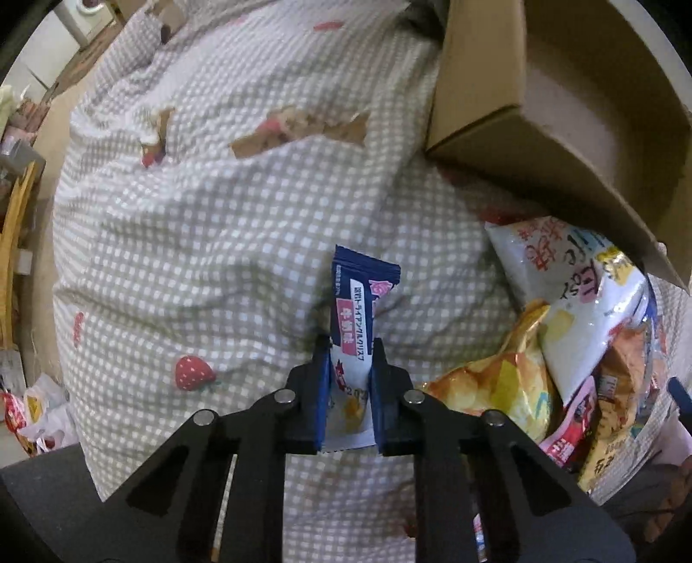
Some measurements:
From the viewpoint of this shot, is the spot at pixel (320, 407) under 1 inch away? No.
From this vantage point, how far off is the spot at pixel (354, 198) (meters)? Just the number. 0.114
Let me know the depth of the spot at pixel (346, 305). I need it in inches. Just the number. 4.0
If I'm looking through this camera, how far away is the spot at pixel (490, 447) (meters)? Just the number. 0.053
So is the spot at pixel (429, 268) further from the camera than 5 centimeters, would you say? Yes.
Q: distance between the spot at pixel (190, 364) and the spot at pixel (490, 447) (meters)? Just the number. 0.125
